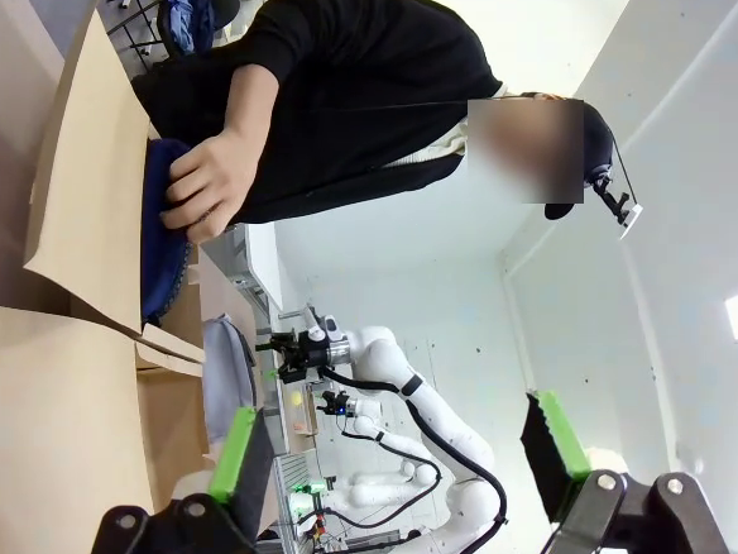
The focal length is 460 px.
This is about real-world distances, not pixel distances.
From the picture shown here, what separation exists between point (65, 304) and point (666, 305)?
2.68m

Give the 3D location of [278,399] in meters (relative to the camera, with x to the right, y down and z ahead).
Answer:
(-0.417, 0.559, 2.031)

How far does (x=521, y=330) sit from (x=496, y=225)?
1.00 metres

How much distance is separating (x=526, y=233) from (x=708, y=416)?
234.1 centimetres

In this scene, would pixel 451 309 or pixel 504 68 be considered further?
pixel 451 309

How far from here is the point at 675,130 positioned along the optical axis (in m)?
2.02

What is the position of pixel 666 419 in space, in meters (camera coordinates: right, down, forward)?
(1.689, 0.795, 2.129)

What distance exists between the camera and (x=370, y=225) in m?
3.54

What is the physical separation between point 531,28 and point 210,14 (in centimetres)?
186.8

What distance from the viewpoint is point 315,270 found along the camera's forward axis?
3.93m

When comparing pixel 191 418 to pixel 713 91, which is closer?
pixel 191 418

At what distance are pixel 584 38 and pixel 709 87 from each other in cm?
102.9

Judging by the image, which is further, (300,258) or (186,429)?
(300,258)

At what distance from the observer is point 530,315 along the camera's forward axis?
3.86 m

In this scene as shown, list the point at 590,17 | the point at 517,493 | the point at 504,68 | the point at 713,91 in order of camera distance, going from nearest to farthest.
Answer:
the point at 713,91, the point at 590,17, the point at 504,68, the point at 517,493

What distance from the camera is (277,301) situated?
1.81 m

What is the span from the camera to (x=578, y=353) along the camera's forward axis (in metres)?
3.10

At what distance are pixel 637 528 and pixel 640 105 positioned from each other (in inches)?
113.88

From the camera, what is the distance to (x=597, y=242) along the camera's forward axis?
9.410ft

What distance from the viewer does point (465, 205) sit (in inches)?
137.92

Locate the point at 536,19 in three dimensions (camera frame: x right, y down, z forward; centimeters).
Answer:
(101.4, -158.0, 237.0)

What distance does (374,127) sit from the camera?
70.6 cm

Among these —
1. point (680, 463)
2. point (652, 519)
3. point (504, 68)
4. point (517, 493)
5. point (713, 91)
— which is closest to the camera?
point (652, 519)
